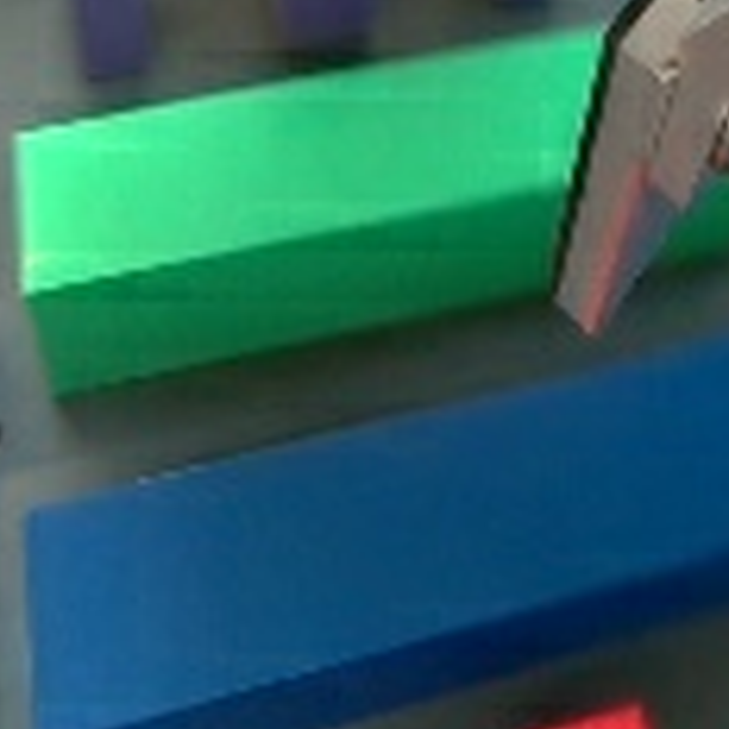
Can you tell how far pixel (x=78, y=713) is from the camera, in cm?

18.7 centimeters

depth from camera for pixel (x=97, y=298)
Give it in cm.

22.9 centimeters

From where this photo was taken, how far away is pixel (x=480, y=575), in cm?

20.5 centimeters

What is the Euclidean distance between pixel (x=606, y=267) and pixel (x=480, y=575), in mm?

88 millimeters

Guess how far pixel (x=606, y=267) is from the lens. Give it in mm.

128 millimeters

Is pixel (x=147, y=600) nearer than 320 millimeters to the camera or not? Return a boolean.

True

